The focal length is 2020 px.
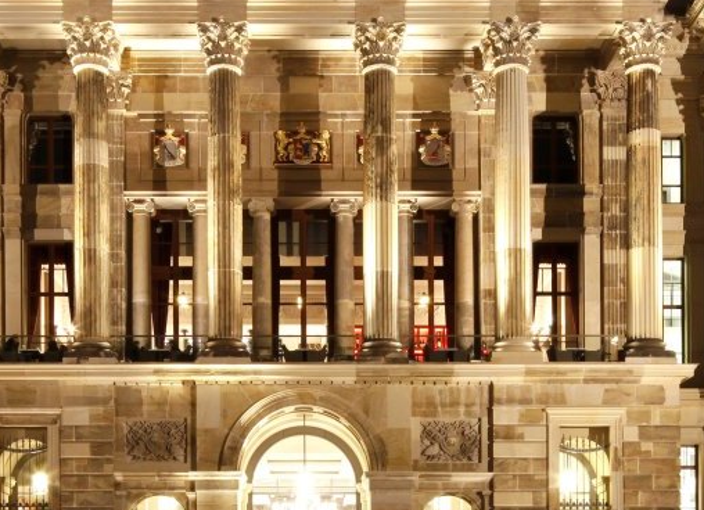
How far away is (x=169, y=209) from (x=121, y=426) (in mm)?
8227

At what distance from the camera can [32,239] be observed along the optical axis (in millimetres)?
64310

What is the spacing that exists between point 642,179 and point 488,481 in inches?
406

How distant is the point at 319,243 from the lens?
64568mm

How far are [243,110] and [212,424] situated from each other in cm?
1088

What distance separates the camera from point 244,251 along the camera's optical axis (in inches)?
2538

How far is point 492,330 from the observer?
61.1 meters

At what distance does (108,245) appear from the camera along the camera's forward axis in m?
60.2

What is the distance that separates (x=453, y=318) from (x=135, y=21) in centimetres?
1386

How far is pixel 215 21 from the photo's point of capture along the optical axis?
5997 cm

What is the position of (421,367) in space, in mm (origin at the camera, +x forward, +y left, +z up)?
(59087, -2029, -3273)

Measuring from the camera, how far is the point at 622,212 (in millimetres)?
62773

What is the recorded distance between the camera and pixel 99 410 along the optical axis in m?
59.2

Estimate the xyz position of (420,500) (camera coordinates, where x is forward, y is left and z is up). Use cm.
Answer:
(5920, -198, -712)

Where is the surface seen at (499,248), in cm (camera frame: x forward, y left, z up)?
(6025, -438, 19)

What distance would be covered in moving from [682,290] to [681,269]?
673 mm

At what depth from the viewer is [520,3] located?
199 ft

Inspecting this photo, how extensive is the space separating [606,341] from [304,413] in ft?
31.3
